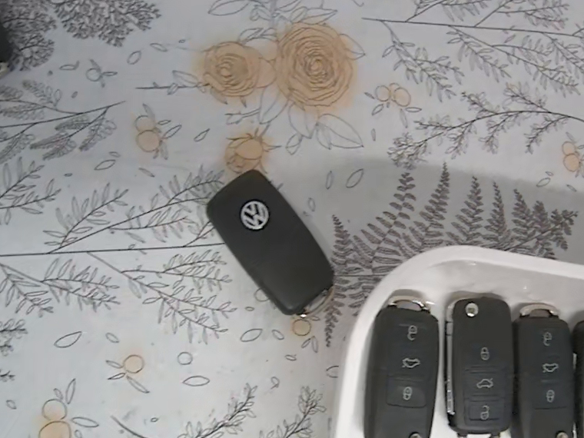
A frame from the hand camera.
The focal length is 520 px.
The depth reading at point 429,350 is twenty-four centimetres.
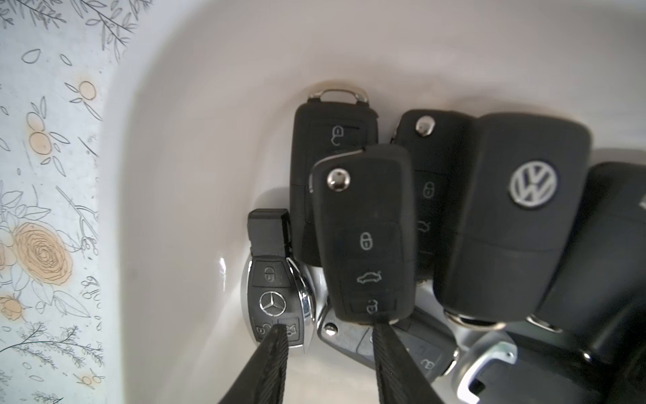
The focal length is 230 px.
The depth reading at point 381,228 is seven centimetres.
